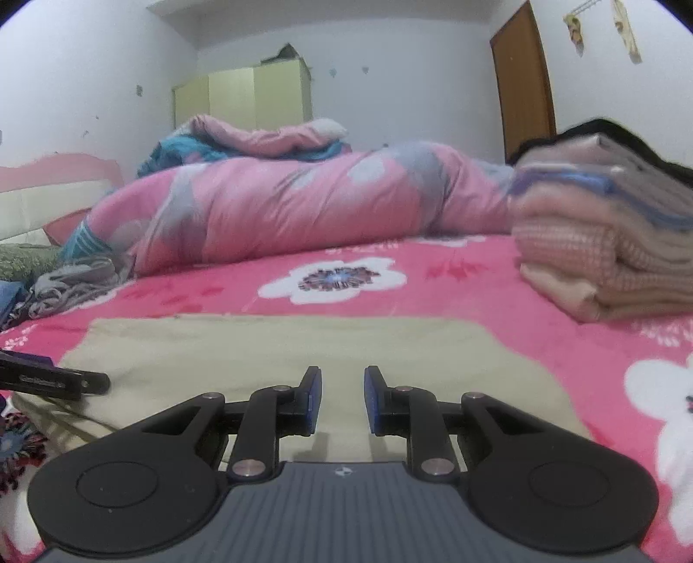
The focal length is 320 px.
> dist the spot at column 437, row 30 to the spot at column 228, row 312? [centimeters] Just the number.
292.1
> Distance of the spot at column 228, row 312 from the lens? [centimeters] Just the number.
45.9
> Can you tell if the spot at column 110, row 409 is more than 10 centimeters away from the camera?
Yes.
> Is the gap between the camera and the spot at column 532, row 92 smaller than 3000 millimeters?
Yes.
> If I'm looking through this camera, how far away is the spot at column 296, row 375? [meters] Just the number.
0.202
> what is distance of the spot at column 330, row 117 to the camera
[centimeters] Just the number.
234.2
